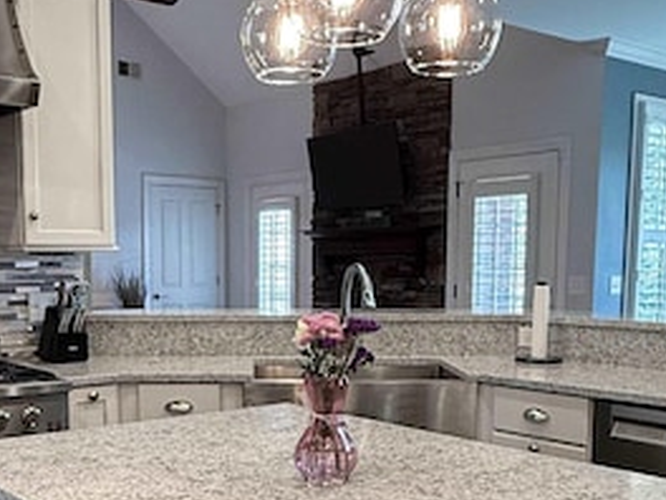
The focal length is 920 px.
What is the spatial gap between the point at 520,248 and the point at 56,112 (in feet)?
13.0

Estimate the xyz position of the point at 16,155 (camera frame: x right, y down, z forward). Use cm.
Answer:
(-122, -36, 354)

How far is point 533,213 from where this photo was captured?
6.67 metres

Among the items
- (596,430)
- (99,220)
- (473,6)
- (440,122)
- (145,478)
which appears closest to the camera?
(145,478)

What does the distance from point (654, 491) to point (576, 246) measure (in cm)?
482

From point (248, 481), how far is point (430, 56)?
102 centimetres

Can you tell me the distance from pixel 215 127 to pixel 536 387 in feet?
21.6

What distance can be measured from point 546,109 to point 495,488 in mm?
5274

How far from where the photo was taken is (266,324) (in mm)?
4036

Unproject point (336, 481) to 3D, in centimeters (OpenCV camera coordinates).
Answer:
(1, 44, 172)

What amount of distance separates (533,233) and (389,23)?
486 centimetres

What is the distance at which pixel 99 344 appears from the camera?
13.0ft

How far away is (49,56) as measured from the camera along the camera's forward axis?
357 cm

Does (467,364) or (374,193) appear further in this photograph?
(374,193)

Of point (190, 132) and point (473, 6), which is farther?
point (190, 132)

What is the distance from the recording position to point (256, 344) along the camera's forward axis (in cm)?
403

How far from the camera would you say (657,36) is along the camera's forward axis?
635 centimetres

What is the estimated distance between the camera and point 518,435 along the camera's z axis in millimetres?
3357

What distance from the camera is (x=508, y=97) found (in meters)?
6.89

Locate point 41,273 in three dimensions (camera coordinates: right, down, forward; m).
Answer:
(-1.25, 0.10, 3.89)

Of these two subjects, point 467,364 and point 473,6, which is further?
point 467,364

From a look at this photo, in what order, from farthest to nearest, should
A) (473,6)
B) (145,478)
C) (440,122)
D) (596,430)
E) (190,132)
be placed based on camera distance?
(190,132), (440,122), (596,430), (473,6), (145,478)

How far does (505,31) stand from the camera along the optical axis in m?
6.69
